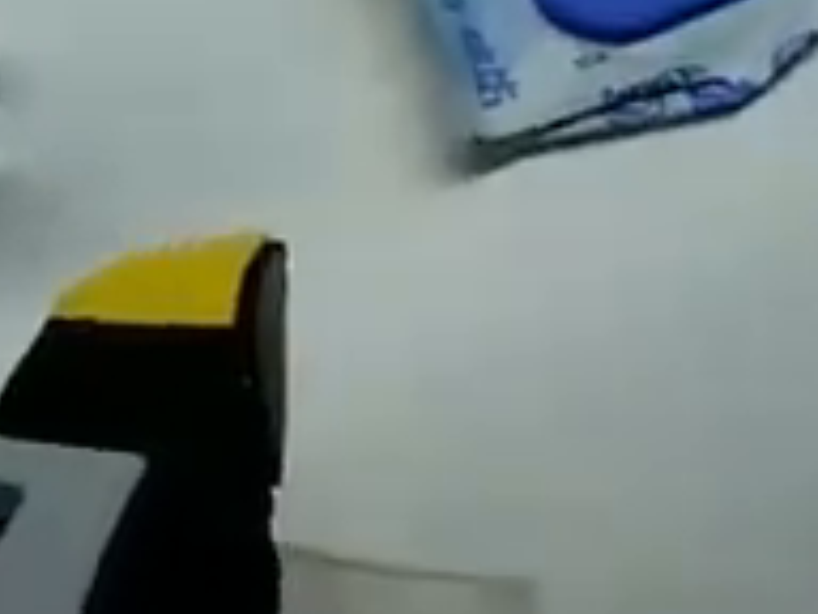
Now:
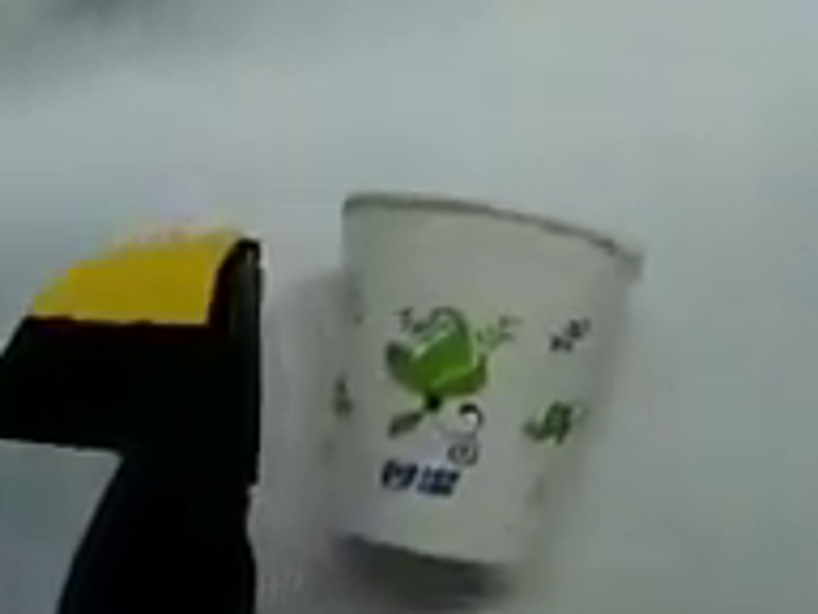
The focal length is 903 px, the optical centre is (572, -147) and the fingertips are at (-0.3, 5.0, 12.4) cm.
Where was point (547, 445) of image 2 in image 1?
out of view
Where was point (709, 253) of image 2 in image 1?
[645, 465]
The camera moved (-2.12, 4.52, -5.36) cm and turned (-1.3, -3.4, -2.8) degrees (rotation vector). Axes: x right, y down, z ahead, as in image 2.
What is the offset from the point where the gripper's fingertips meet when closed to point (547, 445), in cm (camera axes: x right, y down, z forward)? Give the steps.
Match in image 1: out of view, so can't triangulate
Estimated depth ≈ 15.9 cm
Right of the camera ≈ -0.5 cm
Down from the camera ≈ 12.4 cm
Offset = (right, down, depth) − fingertips = (-0.5, 12.4, 15.9) − (-0.3, 5.0, 12.4) = (-0.2, 7.4, 3.5) cm
Would the fingertips close on that exact spot? no
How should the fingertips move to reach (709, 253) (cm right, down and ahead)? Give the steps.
Match in image 1: (645, 465)
Lens distortion: too large to triangulate
Estimated depth ≈ 24.6 cm
Right of the camera ≈ 4.0 cm
Down from the camera ≈ 11.8 cm
Offset = (right, down, depth) − fingertips = (4.0, 11.8, 24.6) − (-0.3, 5.0, 12.4) = (4.3, 6.8, 12.2) cm
Would the fingertips close on that exact spot? no
